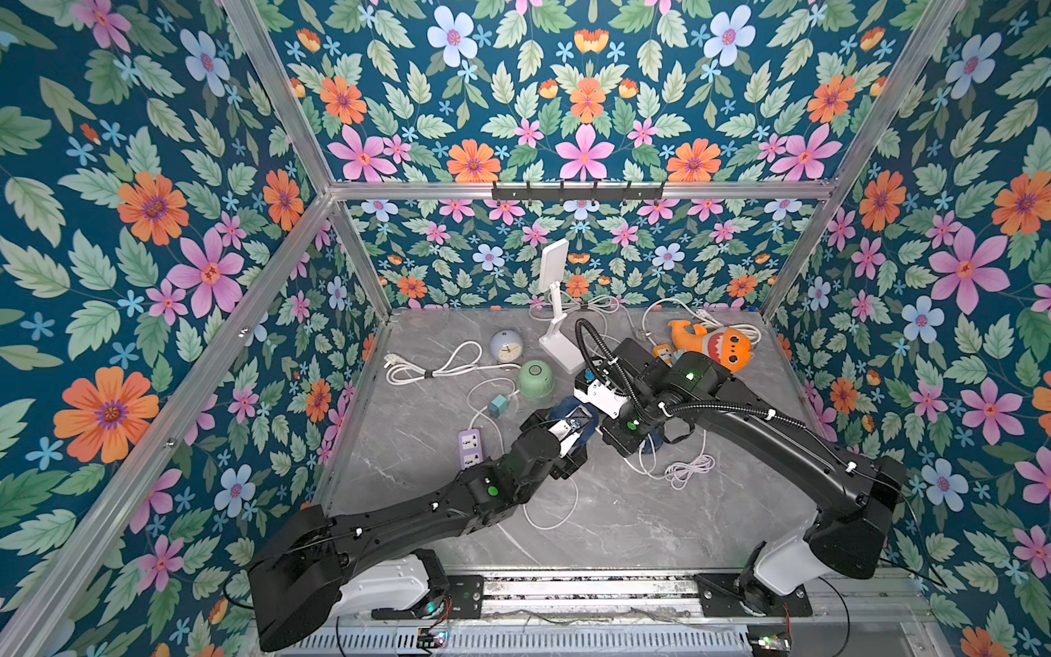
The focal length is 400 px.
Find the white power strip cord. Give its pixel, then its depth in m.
(705, 317), 1.183 m
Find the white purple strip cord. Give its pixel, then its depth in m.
(466, 356), 1.115 m
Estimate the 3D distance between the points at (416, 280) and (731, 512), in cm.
101.4
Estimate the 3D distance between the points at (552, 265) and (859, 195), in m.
0.711
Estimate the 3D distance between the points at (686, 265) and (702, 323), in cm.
17.3
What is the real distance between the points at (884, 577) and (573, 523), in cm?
61.5
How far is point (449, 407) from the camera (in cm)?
101.8
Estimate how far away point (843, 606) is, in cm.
69.6
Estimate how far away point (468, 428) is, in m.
0.967
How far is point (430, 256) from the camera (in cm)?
111.0
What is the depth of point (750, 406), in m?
0.473
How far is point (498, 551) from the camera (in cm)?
81.1
